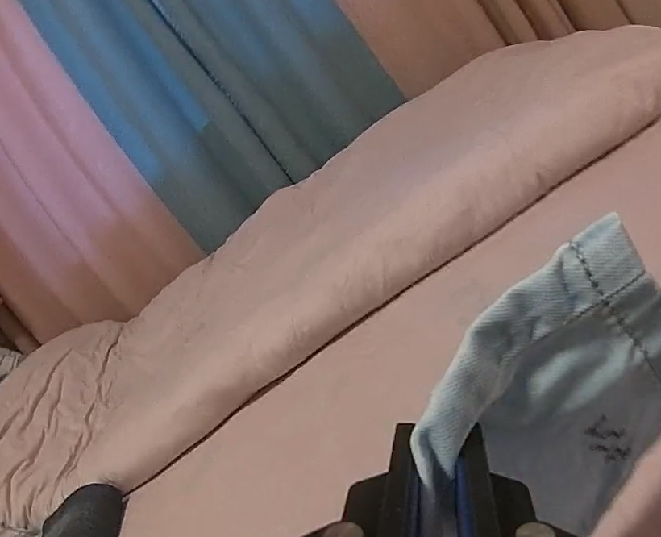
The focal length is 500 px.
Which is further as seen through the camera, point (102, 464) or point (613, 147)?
point (102, 464)

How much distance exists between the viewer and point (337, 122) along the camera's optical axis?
1256 mm

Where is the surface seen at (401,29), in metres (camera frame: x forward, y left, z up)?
(1.167, -0.151, 0.615)

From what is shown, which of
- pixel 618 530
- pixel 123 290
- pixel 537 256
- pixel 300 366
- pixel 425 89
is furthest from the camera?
pixel 123 290

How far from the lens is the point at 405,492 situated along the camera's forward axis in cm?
8.8

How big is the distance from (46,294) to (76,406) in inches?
23.08

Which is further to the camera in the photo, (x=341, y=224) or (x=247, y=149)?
(x=247, y=149)

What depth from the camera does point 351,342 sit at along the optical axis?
60.0 centimetres

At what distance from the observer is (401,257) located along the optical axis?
0.583 m

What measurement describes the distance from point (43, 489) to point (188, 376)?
0.504 m

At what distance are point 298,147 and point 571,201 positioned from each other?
2.943 feet

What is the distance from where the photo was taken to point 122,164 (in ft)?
4.323

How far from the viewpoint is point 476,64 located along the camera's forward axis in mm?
1062

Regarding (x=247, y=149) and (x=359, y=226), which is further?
(x=247, y=149)

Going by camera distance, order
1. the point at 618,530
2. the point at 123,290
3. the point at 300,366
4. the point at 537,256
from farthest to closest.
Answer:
the point at 123,290
the point at 300,366
the point at 537,256
the point at 618,530

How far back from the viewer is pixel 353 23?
46.34 inches

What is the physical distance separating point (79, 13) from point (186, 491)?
131.0cm

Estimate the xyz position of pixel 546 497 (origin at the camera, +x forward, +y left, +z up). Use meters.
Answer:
(0.122, -0.060, -0.066)

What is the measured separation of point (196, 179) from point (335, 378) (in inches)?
36.61

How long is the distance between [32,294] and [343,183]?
118.4 cm

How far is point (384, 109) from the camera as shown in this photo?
1.225 metres

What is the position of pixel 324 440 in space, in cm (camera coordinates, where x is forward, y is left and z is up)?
(47.1, 1.0, -16.8)

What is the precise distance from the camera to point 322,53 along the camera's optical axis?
1.212 meters
